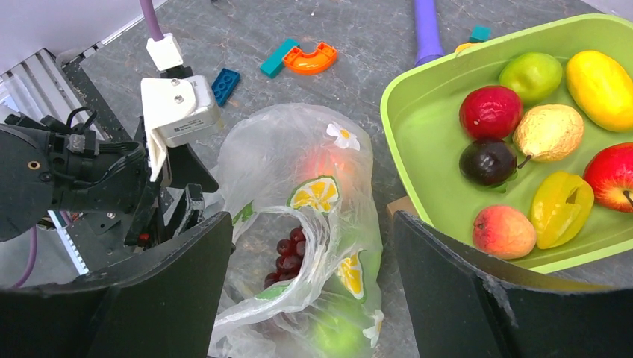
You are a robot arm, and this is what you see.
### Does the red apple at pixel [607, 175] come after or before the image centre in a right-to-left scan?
before

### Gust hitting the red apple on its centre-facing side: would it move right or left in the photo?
right

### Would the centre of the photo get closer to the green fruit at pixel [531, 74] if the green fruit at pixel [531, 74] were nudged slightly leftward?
yes

